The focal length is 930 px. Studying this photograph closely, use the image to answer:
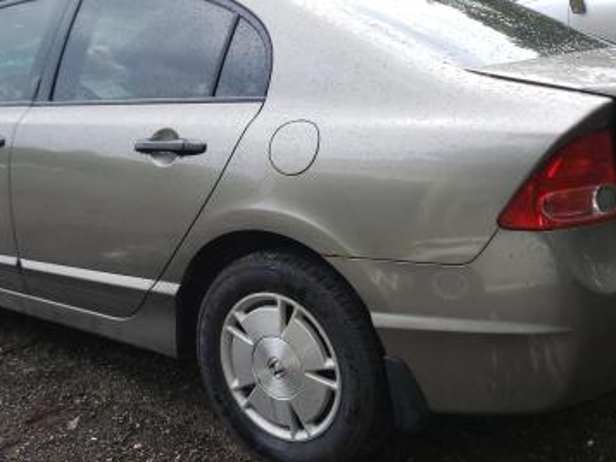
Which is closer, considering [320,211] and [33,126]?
[320,211]

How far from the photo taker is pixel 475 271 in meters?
2.47

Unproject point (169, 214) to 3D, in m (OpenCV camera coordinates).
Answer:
(-0.46, -0.05, 3.05)

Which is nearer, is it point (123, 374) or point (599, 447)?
point (599, 447)

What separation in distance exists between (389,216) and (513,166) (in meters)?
0.36

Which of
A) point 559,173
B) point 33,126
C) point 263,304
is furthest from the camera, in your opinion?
point 33,126

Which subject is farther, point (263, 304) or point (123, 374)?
point (123, 374)

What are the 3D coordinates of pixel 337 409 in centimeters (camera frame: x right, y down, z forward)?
(9, 53, 280)

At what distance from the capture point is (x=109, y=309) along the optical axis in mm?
3386

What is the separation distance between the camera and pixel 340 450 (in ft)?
9.26

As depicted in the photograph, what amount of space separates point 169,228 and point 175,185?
0.15m

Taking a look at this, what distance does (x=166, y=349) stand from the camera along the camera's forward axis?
10.7ft

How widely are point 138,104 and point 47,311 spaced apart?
38.9 inches

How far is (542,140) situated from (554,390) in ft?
2.19

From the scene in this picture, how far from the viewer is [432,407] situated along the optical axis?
2.66 metres

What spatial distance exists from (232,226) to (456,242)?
74cm

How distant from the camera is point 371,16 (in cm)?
298

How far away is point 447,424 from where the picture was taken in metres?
3.25

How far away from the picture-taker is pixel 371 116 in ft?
8.76

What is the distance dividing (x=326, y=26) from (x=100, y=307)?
135cm

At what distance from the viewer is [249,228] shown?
9.31 feet

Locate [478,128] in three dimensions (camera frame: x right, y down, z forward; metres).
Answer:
(0.45, -0.27, 2.49)

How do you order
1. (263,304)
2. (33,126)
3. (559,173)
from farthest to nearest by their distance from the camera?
(33,126) > (263,304) > (559,173)
